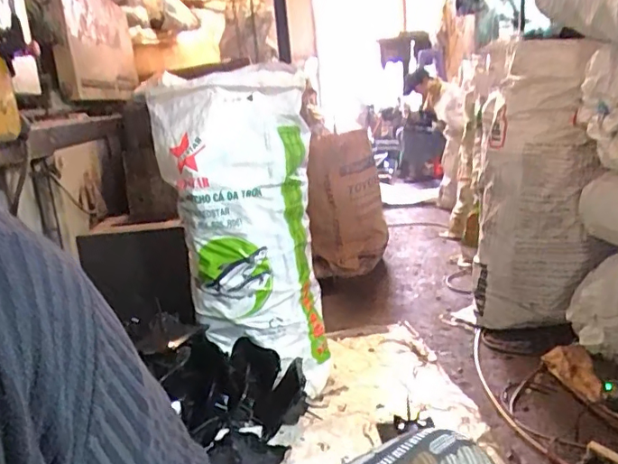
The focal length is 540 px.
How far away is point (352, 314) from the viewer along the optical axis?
2.680 meters

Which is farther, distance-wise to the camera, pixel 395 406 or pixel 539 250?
pixel 539 250

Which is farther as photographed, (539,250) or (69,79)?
(69,79)

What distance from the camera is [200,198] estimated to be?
138.8 centimetres

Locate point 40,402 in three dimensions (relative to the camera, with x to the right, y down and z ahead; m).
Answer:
(-0.094, 0.059, 0.187)

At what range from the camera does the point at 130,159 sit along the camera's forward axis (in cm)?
221.6

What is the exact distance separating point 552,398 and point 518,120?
80.8 cm

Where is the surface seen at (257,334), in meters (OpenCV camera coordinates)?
(-0.140, 0.278, 1.460)

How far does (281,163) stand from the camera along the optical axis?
56.99 inches

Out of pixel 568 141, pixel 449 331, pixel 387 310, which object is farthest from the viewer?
pixel 387 310

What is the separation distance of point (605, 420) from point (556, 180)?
685 millimetres

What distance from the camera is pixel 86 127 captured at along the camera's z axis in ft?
6.944

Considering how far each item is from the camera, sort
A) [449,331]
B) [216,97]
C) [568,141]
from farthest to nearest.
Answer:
[449,331] > [568,141] > [216,97]

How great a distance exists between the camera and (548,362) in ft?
4.891

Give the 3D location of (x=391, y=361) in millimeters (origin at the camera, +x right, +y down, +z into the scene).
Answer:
(248, 390, 1620)

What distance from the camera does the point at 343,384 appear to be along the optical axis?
4.963 ft

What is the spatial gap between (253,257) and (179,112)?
439 millimetres

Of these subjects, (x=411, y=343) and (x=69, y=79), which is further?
(x=69, y=79)

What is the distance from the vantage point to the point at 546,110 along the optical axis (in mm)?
1586

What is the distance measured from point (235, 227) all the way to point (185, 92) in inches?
15.63

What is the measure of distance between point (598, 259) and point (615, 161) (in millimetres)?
316

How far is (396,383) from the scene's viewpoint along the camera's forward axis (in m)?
1.488

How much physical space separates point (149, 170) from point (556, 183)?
4.947ft
